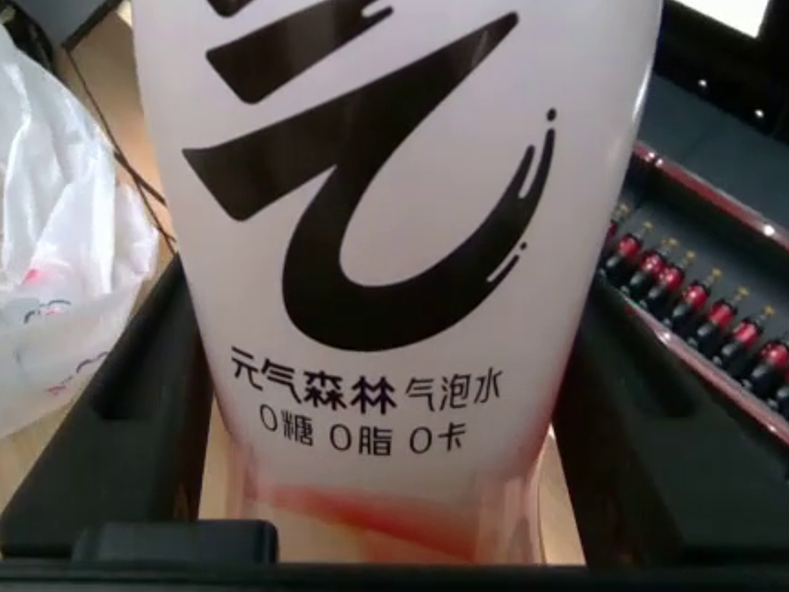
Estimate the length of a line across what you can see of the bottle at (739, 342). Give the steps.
Actual size ~ 21.8 cm
Edges: (722, 366), (767, 307)
Size in the image = sqrt((767 - 722)**2 + (366 - 307)**2) = 74 px
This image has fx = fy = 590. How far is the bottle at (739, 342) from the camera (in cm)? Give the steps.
Depth = focal length * actual size / size in the image = 590 * 21.8 / 74 = 173.8 cm
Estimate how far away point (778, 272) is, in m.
1.698
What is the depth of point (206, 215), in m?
0.071
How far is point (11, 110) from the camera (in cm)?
34.5
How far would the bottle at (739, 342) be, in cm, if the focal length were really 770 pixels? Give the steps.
Depth = focal length * actual size / size in the image = 770 * 21.8 / 74 = 226.8 cm
